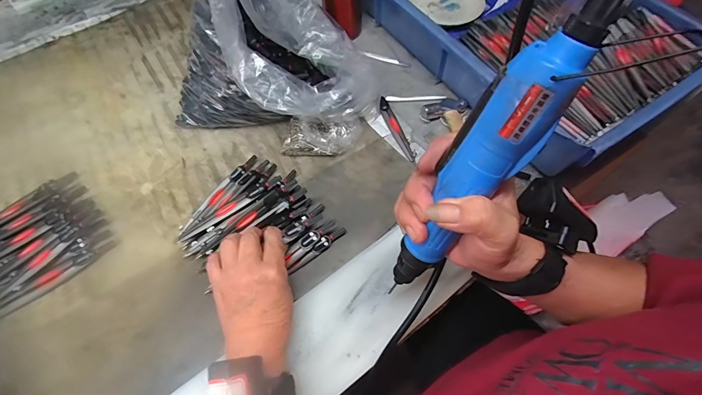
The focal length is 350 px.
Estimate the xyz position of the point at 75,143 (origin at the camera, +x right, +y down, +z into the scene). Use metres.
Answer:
(-0.368, -0.072, 0.467)

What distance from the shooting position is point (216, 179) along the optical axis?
44.0 centimetres

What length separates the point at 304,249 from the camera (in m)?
0.374

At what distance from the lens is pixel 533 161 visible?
0.427 meters

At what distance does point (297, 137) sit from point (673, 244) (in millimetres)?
1348

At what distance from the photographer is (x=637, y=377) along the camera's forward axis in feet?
0.660

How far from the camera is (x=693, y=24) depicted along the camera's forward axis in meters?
0.459

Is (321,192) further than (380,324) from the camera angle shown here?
Yes

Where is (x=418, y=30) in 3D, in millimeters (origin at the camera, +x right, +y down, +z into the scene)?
(92, -227, 477)

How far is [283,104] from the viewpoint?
39.6 cm

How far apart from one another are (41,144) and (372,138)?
1.454 ft

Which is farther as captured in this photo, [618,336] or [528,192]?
[528,192]

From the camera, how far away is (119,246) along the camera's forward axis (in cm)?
39.8

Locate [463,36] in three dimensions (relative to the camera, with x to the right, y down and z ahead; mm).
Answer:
(166, -239, 520)

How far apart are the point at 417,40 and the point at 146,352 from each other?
50.4 cm

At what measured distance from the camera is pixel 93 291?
0.378 meters

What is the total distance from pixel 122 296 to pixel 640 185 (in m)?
1.484

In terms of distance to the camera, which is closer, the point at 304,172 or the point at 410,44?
the point at 304,172

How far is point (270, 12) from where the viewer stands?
342 mm

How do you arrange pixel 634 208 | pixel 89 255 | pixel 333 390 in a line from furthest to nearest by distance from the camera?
1. pixel 634 208
2. pixel 89 255
3. pixel 333 390

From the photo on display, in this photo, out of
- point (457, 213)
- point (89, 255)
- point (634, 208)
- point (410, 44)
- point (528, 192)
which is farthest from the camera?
point (634, 208)

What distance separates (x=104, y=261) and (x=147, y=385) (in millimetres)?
145

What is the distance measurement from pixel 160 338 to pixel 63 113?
1.186 ft
